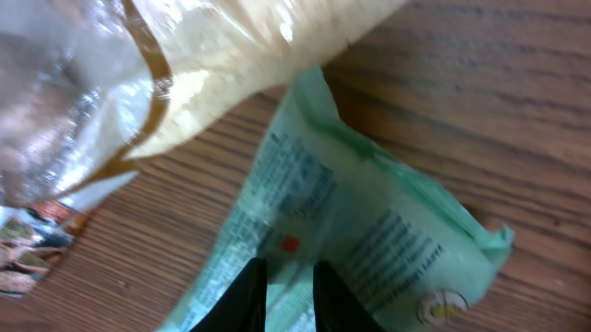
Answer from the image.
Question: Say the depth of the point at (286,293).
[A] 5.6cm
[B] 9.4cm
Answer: [B]

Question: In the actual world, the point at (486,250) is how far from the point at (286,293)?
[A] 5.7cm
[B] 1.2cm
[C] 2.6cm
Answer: [A]

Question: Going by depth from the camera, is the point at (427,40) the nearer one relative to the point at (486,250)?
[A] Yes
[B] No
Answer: [B]

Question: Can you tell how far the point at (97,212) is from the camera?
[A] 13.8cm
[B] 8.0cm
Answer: [A]

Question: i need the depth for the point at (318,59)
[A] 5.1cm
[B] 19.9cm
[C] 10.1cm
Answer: [C]

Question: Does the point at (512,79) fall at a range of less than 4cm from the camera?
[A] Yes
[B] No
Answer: [B]

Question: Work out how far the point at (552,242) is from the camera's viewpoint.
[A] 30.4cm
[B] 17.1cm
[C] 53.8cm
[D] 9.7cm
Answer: [D]

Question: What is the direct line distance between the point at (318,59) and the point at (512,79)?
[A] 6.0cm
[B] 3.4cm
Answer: [A]

